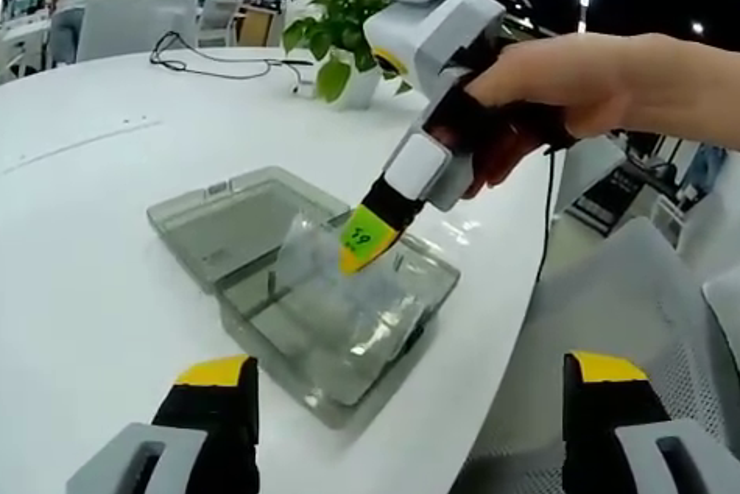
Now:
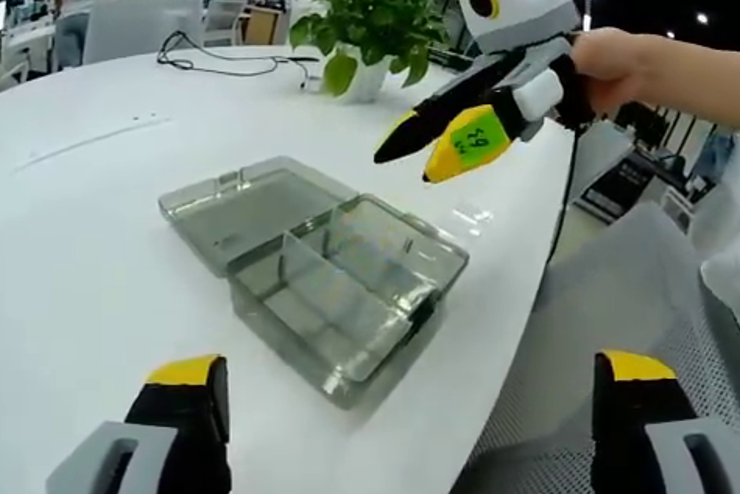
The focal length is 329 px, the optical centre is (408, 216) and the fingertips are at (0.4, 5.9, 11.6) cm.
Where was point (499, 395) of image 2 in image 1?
[489, 410]
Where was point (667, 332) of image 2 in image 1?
[661, 351]
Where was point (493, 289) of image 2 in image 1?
[483, 304]
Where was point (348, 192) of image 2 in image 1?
[338, 205]
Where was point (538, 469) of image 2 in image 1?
[531, 484]
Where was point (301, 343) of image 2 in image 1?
[288, 363]
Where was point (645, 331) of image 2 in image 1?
[639, 349]
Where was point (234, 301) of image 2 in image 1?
[223, 318]
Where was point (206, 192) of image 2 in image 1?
[195, 203]
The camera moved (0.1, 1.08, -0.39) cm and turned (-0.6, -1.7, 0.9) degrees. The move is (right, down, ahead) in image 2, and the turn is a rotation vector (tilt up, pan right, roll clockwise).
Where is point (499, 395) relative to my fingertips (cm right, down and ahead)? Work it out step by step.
Match in image 1: (489, 410)
Lens distortion: too large to triangulate
Estimated depth ≈ 22.2 cm
Right of the camera ≈ 7.1 cm
Down from the camera ≈ 13.9 cm
From the fingertips = (right, down, depth) − fingertips = (7.1, 13.9, 22.2) − (0.4, 5.9, 11.6) = (6.7, 8.0, 10.6) cm
Between the fingers? no
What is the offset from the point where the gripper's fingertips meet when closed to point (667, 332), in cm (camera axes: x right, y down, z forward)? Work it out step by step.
Match in image 1: (661, 351)
Lens distortion: too large to triangulate
Estimated depth ≈ 17.5 cm
Right of the camera ≈ 19.1 cm
Down from the camera ≈ 8.6 cm
From the fingertips = (right, down, depth) − fingertips = (19.1, 8.6, 17.5) − (0.4, 5.9, 11.6) = (18.7, 2.7, 5.9) cm
Between the fingers? no
